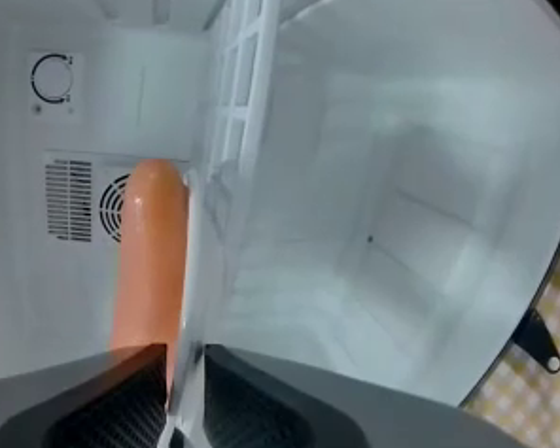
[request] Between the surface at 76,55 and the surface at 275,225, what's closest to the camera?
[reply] surface at 76,55
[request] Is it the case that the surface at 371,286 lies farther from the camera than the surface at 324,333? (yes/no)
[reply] No.
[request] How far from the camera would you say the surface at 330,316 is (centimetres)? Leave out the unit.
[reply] 35
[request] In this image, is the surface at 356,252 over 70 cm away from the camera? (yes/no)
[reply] No.
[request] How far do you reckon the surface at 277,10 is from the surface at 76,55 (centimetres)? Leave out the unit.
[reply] 19
